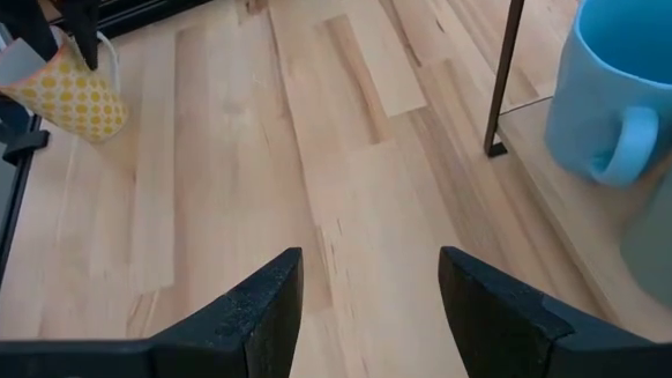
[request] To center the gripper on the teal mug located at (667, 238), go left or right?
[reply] Right
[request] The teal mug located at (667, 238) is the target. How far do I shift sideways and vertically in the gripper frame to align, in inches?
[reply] Right: 5.7 in, then down: 1.0 in
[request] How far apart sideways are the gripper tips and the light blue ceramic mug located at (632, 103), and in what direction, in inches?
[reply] Right: 5.1 in
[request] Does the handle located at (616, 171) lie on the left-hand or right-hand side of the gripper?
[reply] Right
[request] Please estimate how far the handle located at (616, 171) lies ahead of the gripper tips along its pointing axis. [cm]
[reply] 7.6 cm
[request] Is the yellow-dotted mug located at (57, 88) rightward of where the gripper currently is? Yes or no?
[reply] No
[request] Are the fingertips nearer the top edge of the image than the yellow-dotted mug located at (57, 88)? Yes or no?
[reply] No
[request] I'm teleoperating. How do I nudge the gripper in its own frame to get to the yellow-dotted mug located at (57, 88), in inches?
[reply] Left: 11.8 in, then up: 1.1 in, then forward: 11.5 in
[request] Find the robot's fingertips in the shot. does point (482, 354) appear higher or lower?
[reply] Lower
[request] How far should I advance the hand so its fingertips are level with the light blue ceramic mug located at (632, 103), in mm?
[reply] 86 mm
